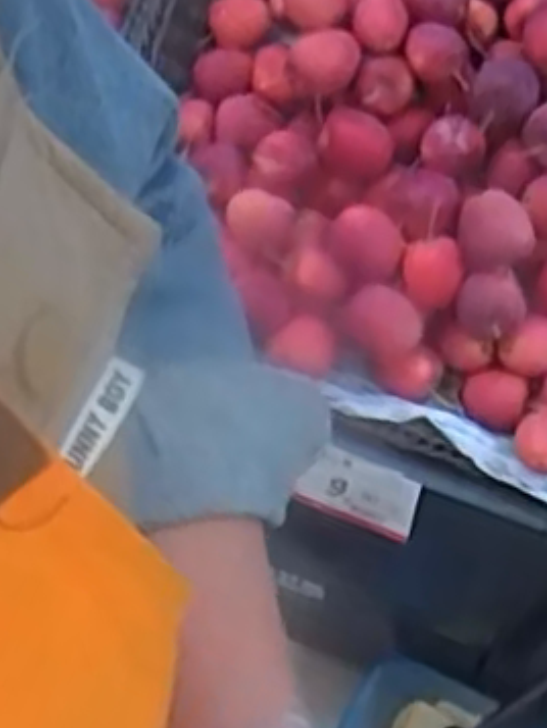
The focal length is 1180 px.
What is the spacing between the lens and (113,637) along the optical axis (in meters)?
0.230

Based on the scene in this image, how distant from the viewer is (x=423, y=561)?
106.1cm

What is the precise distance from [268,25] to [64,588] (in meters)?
0.737

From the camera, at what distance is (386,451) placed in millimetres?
826

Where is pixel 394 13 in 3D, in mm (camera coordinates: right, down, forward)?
(89, -259, 858)

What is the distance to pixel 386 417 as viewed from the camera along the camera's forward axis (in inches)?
32.32

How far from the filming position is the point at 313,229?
0.847 metres

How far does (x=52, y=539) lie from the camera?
0.686 ft

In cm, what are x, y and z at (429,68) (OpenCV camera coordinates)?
(11.1, -21.0, 82.9)

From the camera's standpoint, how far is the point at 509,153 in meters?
0.810

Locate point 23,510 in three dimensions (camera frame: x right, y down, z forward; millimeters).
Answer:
(-43, 25, 202)

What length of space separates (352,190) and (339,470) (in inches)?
8.01

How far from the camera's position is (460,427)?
808mm

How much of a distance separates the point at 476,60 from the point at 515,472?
298 mm

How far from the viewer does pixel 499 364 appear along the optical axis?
2.730 feet
